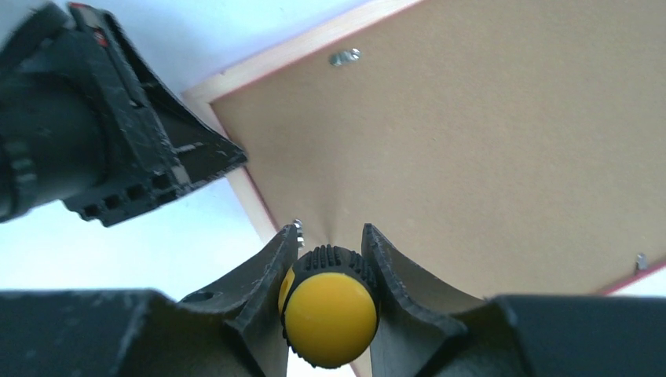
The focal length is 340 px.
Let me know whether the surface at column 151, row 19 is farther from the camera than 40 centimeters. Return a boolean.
false

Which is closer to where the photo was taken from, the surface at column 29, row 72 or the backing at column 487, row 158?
the surface at column 29, row 72

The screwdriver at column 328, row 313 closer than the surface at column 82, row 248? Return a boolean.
true

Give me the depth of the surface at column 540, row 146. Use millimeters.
~283 millimeters

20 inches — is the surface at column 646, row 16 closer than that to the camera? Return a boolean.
true

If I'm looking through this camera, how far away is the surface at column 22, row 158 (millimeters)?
~123 millimeters

